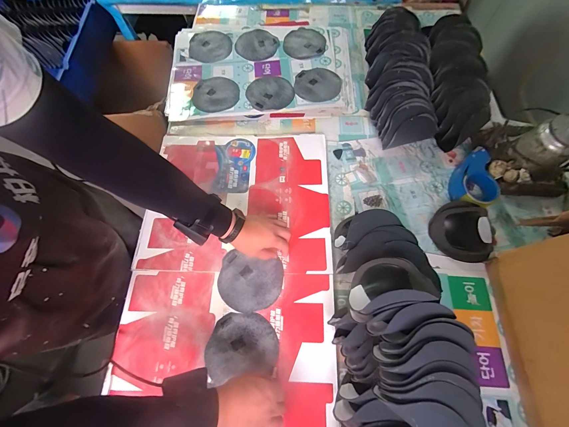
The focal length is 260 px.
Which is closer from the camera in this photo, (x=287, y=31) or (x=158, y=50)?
(x=287, y=31)

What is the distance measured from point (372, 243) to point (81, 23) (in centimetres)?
140.5

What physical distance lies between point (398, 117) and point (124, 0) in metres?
1.266

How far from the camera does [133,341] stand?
0.546 meters

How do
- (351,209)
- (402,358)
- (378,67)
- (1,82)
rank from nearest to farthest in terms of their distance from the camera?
(1,82), (402,358), (351,209), (378,67)

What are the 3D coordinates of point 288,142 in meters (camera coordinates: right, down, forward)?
(0.013, -0.205, 0.743)

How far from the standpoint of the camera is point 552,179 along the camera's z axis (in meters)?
0.676

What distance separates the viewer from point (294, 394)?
518 millimetres

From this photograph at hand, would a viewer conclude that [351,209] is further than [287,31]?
No

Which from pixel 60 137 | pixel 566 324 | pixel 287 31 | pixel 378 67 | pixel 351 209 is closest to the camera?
pixel 60 137

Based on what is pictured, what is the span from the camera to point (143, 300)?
1.899 feet

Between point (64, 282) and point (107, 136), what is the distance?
0.248 m

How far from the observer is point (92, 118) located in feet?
1.106

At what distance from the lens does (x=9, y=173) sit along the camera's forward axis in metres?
0.318

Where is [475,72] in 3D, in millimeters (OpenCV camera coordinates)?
(536, -396, 725)

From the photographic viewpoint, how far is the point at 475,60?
0.749 m

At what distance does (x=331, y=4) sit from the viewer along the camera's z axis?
102.0cm

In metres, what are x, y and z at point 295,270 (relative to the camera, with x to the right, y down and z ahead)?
(0.025, 0.134, 0.603)

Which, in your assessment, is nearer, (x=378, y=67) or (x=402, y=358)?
(x=402, y=358)

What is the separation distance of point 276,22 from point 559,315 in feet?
3.884

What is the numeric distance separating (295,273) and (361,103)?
0.579 meters

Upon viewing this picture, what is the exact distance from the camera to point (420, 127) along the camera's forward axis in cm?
69.8

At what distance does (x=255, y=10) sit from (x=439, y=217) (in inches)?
40.55
